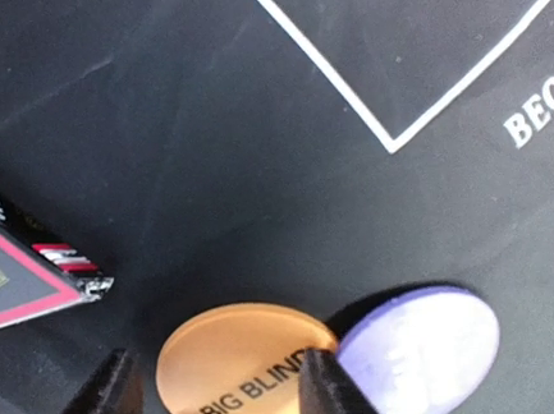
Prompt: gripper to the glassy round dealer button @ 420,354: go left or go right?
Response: Right, judging by the image.

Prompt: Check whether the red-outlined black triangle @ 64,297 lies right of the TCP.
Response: No

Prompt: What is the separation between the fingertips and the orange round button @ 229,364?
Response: The orange round button @ 229,364 is 0.3cm away.

